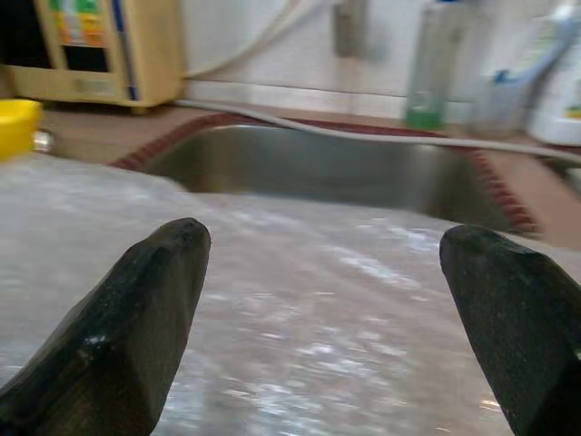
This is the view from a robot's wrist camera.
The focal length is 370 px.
Operator: What's the distance from my viewpoint to the surface at (348,257)? Measure in cm.
Robot: The distance between the lens and the surface at (348,257) is 19.8 centimeters.
Operator: What's the distance from my viewpoint to the surface at (297,112)? Measure in cm.
Robot: The distance between the lens and the surface at (297,112) is 62.2 centimeters.
Operator: What's the distance from my viewpoint to the surface at (142,407)? Measure in cm.
Robot: The distance between the lens and the surface at (142,407) is 6.4 centimeters.
Operator: What's the distance from my viewpoint to the surface at (477,255)? Measure in cm.
Robot: The distance between the lens and the surface at (477,255) is 8.3 centimeters.
Operator: What's the distance from my viewpoint to the surface at (351,225)? Measure in cm.
Robot: The distance between the lens and the surface at (351,225) is 22.9 centimeters.
